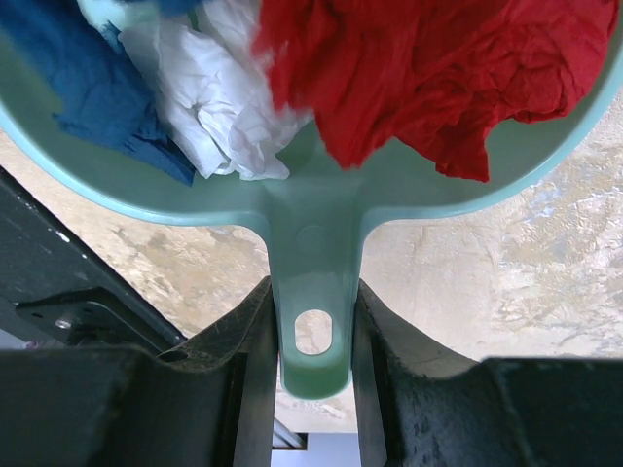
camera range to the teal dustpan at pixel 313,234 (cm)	10.8
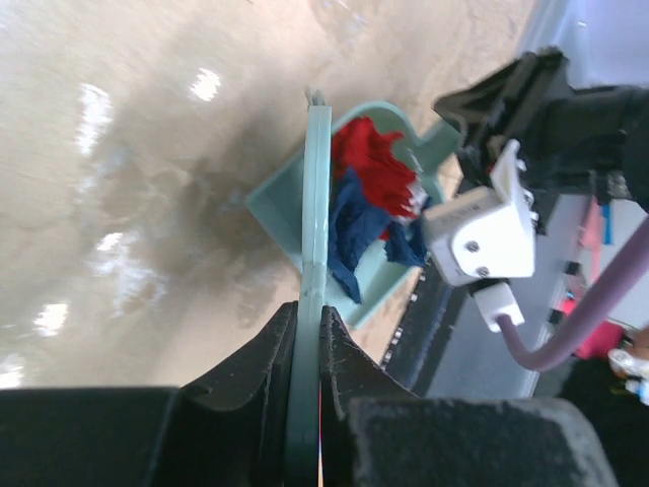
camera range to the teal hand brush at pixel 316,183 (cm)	15.3
